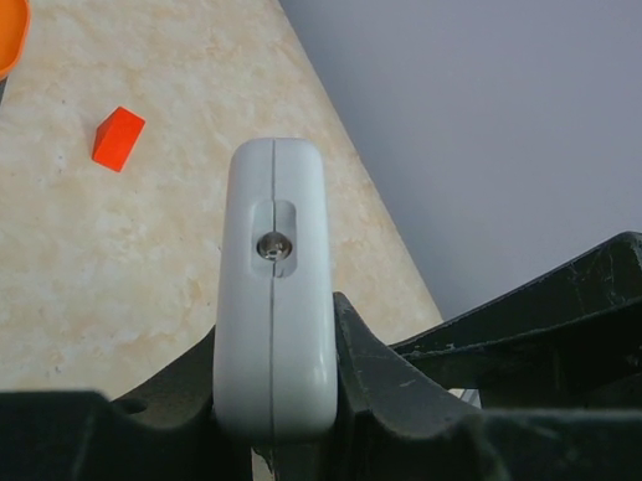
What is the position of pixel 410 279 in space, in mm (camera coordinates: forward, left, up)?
(780, -127, -56)

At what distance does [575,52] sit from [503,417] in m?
0.772

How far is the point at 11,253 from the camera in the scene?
0.335m

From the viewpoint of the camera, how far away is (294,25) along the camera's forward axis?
879 millimetres

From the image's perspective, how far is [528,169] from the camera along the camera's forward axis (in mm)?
756

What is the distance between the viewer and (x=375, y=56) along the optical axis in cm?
82.6

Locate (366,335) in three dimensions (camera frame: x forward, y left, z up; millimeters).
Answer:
(120, -10, -21)

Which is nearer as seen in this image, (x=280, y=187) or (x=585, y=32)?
(x=280, y=187)

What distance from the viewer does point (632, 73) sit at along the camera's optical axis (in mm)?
675

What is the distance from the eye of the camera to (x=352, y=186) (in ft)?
2.486

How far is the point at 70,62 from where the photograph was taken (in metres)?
0.440

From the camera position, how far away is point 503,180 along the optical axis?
2.542ft

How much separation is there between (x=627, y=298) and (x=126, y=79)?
1.498 ft

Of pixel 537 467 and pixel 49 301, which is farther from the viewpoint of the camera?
pixel 49 301

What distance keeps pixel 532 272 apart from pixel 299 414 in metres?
0.765

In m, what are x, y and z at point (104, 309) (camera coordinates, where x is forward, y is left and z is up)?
(0.372, 0.153, -0.049)

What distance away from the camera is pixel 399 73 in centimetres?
81.4

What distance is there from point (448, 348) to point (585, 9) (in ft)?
2.184

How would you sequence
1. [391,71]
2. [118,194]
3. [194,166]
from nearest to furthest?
[118,194], [194,166], [391,71]

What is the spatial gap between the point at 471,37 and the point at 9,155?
622 millimetres

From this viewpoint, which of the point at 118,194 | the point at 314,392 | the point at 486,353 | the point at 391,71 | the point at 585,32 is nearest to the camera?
the point at 314,392

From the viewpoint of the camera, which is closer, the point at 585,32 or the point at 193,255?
the point at 193,255

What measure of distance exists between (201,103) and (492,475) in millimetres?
565
